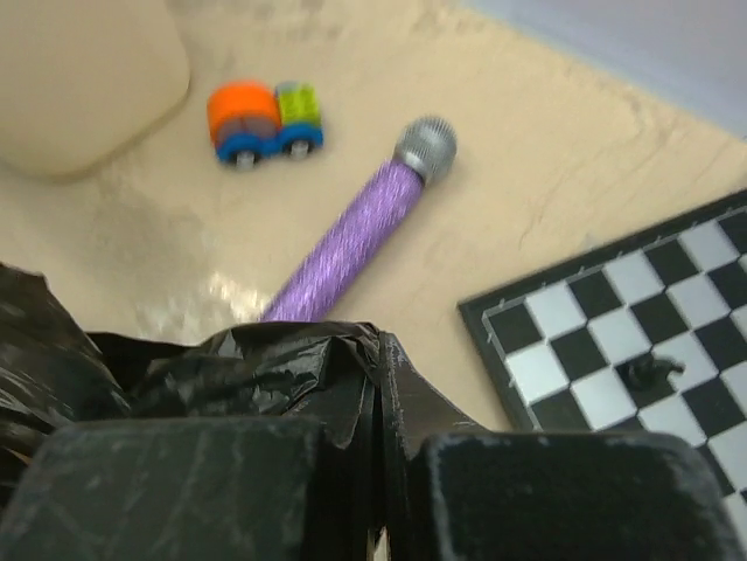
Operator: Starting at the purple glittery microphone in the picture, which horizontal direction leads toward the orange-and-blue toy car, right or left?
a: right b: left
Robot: b: left
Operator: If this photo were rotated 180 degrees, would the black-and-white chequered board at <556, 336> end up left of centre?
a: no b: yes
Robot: b: yes
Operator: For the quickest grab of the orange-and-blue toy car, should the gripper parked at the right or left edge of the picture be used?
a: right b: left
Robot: b: left
